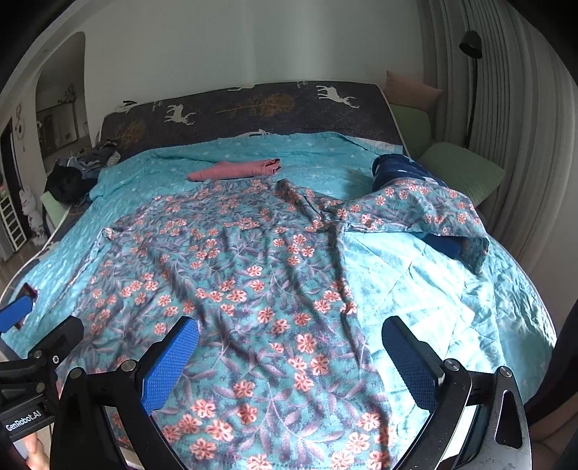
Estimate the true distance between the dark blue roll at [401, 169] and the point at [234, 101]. 111cm.
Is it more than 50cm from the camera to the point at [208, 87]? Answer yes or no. Yes.
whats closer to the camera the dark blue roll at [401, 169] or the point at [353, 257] The point at [353, 257].
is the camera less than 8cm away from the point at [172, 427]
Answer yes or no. No.
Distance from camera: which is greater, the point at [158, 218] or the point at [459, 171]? The point at [459, 171].
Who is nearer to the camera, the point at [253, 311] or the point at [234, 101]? The point at [253, 311].
